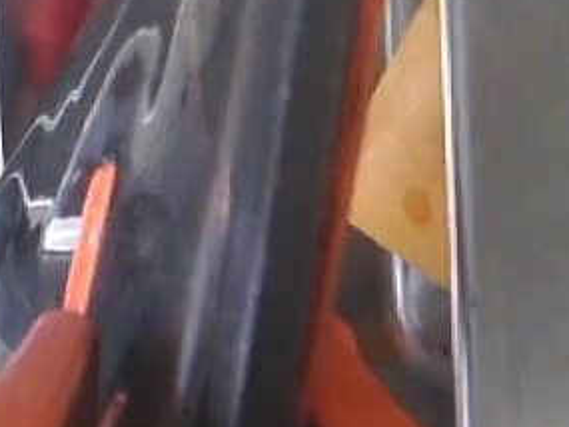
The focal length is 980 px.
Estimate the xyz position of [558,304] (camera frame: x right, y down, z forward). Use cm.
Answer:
(4.5, 1.5, 17.2)

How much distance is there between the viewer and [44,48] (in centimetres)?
29.1

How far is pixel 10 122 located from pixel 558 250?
183 mm

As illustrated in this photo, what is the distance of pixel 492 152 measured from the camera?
0.487ft

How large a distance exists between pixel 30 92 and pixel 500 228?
0.182m

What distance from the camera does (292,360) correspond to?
93mm

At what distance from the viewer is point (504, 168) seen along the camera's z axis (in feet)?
0.498

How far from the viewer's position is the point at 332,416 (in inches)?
3.68

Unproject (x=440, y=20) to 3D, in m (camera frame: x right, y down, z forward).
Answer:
(0.022, -0.028, 0.143)

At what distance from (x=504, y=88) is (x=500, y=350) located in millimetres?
40

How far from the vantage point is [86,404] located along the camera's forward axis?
0.104 meters

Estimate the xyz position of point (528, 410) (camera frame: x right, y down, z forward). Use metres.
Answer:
(0.039, 0.031, 0.169)

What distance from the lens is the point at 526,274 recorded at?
0.528 feet

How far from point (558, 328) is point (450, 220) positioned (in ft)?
0.126

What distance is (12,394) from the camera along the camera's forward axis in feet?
0.304

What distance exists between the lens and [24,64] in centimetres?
29.1
